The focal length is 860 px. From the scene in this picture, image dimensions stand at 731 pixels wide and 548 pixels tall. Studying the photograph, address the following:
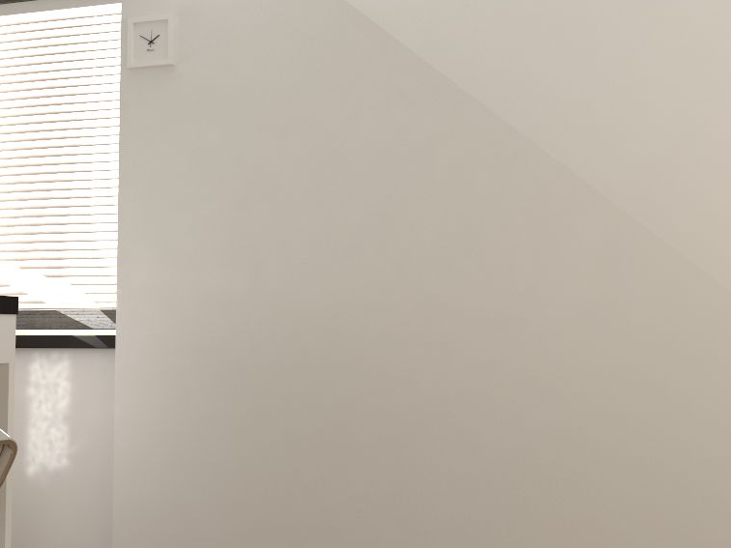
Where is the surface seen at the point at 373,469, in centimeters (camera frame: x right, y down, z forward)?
(3, 63, 276)

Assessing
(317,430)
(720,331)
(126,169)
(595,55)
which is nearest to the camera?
(720,331)

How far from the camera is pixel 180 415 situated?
299cm

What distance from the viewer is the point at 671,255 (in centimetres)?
252

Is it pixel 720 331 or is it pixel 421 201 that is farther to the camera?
pixel 421 201

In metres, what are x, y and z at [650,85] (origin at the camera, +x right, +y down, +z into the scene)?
(0.87, -0.57, 2.57)

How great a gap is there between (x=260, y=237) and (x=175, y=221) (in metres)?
0.33

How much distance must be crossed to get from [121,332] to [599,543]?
1.76 meters

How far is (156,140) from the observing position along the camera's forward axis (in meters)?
3.09

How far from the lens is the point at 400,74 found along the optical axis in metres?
2.82

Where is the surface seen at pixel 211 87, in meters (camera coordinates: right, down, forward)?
(-0.53, -0.65, 3.03)

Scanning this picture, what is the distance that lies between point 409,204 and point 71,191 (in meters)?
10.4

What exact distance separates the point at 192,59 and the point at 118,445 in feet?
4.52

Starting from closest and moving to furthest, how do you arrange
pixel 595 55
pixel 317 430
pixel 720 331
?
1. pixel 720 331
2. pixel 595 55
3. pixel 317 430

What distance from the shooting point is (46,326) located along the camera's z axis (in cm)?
349

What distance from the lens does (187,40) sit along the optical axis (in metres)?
3.07

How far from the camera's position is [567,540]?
2564 millimetres

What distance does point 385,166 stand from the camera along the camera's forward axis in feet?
9.25

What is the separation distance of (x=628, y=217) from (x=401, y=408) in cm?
93

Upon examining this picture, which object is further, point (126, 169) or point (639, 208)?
point (126, 169)

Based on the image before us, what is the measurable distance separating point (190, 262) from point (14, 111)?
9983mm

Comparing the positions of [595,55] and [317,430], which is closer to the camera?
[595,55]

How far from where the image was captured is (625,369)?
2.54 meters
